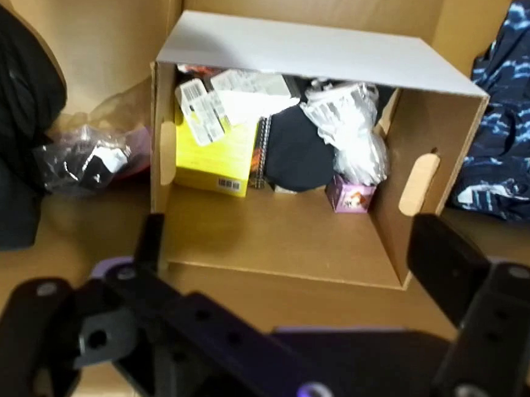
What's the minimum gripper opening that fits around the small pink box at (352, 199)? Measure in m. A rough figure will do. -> approximately 0.06m
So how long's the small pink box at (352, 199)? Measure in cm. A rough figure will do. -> approximately 9cm
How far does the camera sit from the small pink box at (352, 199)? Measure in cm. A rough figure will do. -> approximately 80cm
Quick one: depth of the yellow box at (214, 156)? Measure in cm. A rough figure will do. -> approximately 79cm
